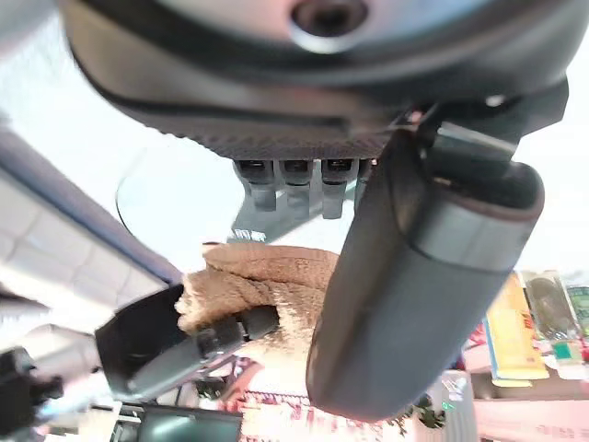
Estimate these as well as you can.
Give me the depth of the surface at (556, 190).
Roughly 33.9 centimeters.
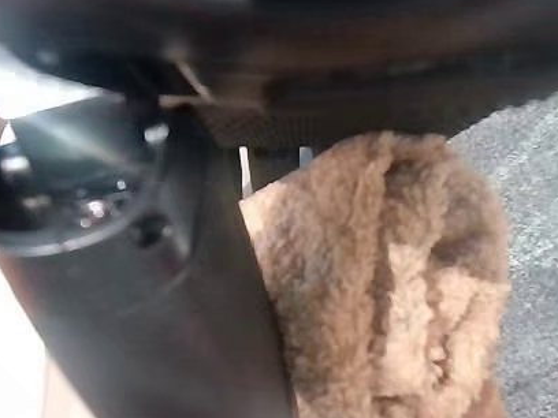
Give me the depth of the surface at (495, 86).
Roughly 6.0 centimeters.
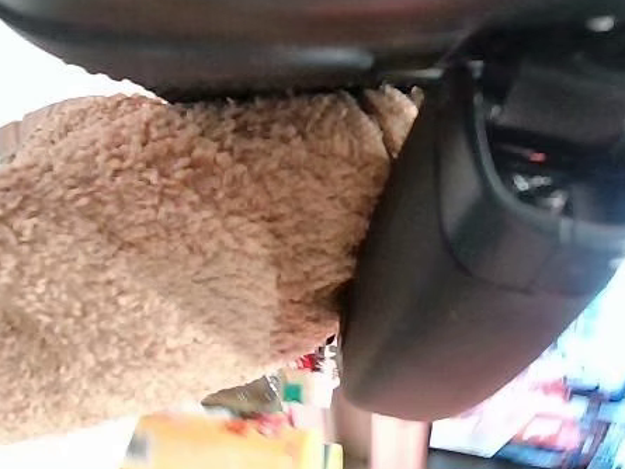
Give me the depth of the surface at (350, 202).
Roughly 7.0 centimeters.
